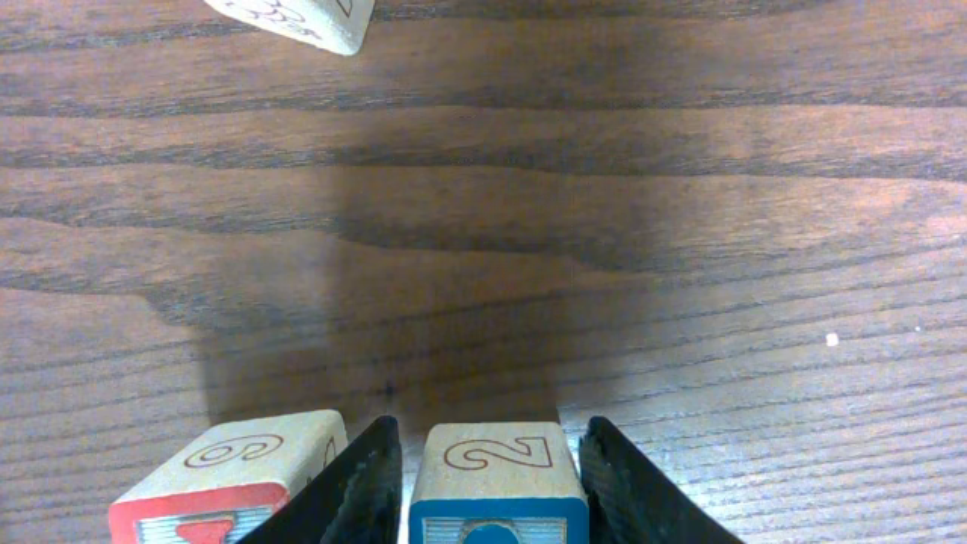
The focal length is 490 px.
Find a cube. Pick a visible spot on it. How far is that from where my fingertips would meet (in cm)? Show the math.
Where the fingertips would meet: at (482, 446), depth ≈ 9.5 cm
Cube: at (499, 493), depth ≈ 7.7 cm
Ahead = object depth - fingertip depth = 7.7 - 9.5 = -1.8 cm
Right of the fingertips ≈ 0.3 cm
Down from the fingertips ≈ 0.1 cm
Distance = sqrt(ahead^2 + right^2 + down^2) = sqrt((-1.8)^2 + 0.3^2 + 0.1^2) = 1.8 cm
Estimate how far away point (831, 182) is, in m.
0.10
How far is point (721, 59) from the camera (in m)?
0.10
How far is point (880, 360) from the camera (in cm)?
10.8
